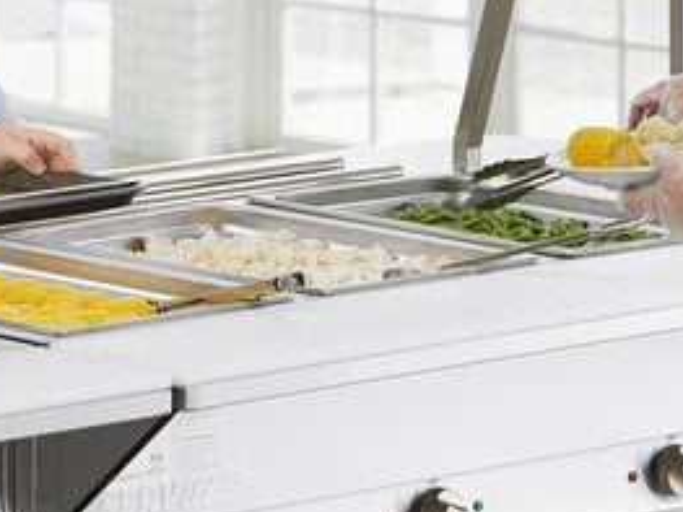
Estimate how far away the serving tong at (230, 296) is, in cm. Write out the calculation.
Endpoints: (157, 311), (305, 281)
Real size ≈ 15.1 cm
Apparent size = √((305 - 157)² + (311 - 281)²) = 151 px
Focal length ≈ 5500 px
Depth = focal length · real size / apparent size = 5500 · 15.1 / 151 = 550.0 cm
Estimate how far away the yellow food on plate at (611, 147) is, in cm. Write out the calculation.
Endpoints: (564, 154), (646, 155)
Real size ≈ 8.8 cm
Apparent size = √((646 - 564)² + (155 - 154)²) = 82 px
Depth = focal length · real size / apparent size = 5500 · 8.8 / 82 = 590.2 cm
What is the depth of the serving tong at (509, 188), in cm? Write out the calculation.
Endpoints: (459, 202), (558, 168)
Real size ≈ 12.5 cm
Apparent size = √((558 - 459)² + (202 - 168)²) = 105 px
Depth = focal length · real size / apparent size = 5500 · 12.5 / 105 = 654.8 cm
